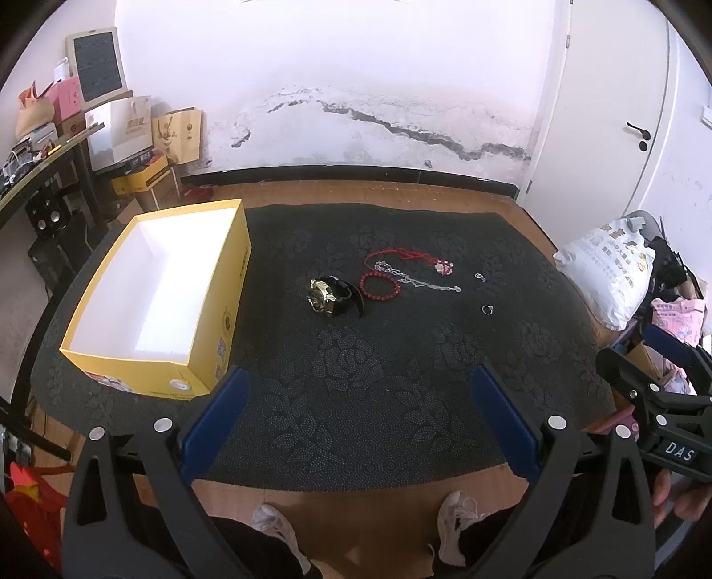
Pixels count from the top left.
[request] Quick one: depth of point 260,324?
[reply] approx. 38.3 centimetres
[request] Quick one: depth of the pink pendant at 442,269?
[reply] approx. 49.2 centimetres
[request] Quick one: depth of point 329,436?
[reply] approx. 28.2 centimetres
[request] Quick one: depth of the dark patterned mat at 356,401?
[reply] approx. 31.6 centimetres
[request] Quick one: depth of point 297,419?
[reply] approx. 29.3 centimetres
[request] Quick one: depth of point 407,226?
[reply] approx. 58.7 centimetres
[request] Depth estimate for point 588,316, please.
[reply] approx. 43.3 centimetres
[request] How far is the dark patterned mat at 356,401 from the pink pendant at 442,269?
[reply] approx. 29.6 centimetres
